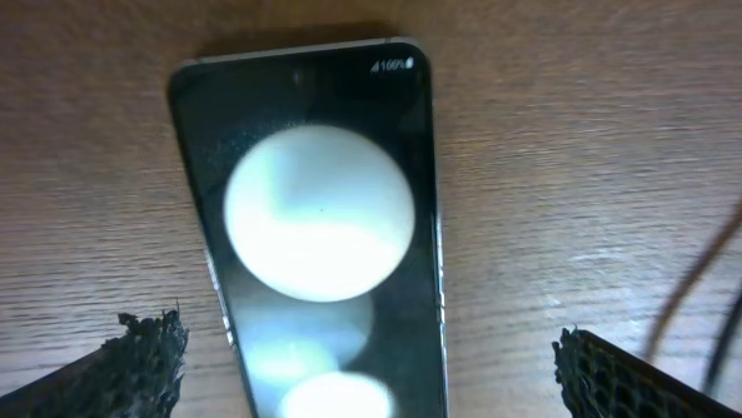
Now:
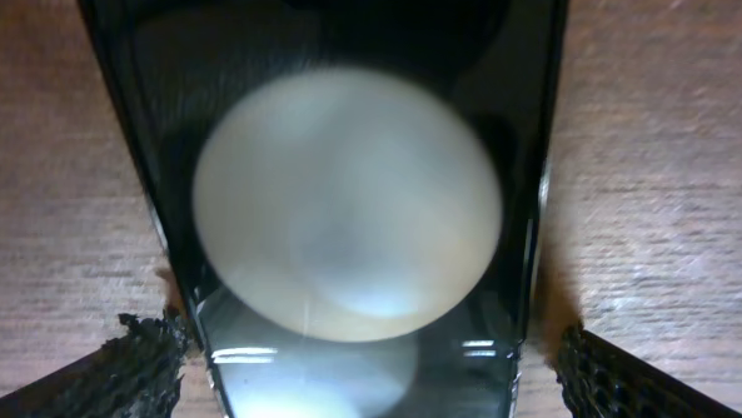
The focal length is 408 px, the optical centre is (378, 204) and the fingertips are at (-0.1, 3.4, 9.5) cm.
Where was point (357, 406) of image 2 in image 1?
[334, 353]
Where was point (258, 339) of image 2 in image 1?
[265, 304]
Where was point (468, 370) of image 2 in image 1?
[408, 320]
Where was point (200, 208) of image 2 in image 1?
[229, 211]
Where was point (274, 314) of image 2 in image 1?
[275, 284]
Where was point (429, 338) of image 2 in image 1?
[382, 300]
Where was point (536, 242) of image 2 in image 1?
[436, 222]
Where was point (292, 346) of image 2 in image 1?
[288, 307]
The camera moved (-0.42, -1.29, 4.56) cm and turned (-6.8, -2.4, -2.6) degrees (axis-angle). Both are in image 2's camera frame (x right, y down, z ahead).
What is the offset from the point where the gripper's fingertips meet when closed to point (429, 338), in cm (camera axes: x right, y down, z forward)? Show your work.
Match in image 1: (382, 300)
Lens distortion: small
Without the rotation = (382, 300) rotated by (6.8, 2.4, 2.6) degrees = (396, 251)
Shift in y = 251 - 338 = -87 px
Pixels from centre = 251 - 204 = 47 px
Depth = (focal length · move down - pixels from centre · move ahead) / shift = (408 · (-1.29) - 47 · 4.56) / (-87) = (-526.32 - 214.32) / (-87) = -740.64 / (-87) = 8.5 cm
Right of the camera = (x - centre x) · depth / focal length = (429 - 378) · 8.5 / 408 = 1.1 cm
Down from the camera = (y - centre y) · depth / focal length = (338 - 204) · 8.5 / 408 = 2.8 cm
From the fingertips = (right, down, depth) - fingertips = (1.1, 2.8, 8.5) - (-0.1, 3.4, 9.5) = (1.2, -0.6, -1.0) cm
Would closing now pinch that exact spot? yes
